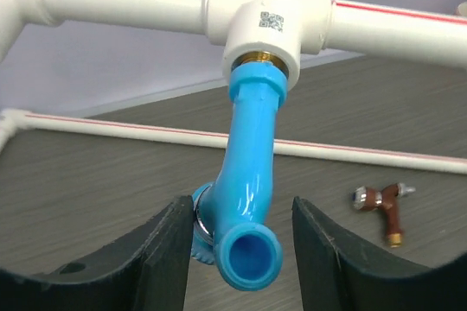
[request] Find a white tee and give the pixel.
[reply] (267, 26)
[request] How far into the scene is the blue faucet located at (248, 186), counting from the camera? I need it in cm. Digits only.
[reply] 12.3
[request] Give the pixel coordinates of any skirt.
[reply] not visible
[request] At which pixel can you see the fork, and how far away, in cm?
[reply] fork not found
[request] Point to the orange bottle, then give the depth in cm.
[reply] orange bottle not found
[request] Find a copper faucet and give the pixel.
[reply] (381, 203)
